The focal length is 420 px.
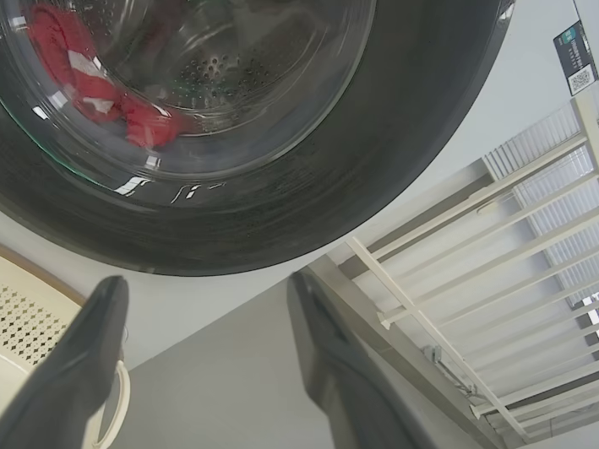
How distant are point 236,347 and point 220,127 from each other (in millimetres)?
652

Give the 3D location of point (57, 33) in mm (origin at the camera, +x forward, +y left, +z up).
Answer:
(336, 221, 179)

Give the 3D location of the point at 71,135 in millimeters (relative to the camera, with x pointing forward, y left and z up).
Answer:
(345, 210, 84)

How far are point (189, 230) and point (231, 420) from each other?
21.52 inches

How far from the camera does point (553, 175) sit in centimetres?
135.4

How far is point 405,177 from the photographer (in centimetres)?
36.9

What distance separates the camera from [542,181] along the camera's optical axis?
1.364 meters

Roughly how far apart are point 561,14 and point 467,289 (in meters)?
1.352

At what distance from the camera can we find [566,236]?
1.488m

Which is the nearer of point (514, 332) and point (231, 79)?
point (231, 79)

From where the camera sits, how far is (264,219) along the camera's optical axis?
38.3 cm

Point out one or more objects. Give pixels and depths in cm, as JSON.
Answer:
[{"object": "white railing", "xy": [511, 263], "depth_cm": 154.9}]

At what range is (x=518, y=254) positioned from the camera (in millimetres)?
1513

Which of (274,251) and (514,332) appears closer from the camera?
(274,251)

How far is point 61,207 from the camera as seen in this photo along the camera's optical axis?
0.338 metres

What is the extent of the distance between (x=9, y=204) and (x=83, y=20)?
189 mm

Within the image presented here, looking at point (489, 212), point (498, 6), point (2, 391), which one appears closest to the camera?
point (498, 6)

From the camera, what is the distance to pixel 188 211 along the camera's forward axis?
37.6 centimetres
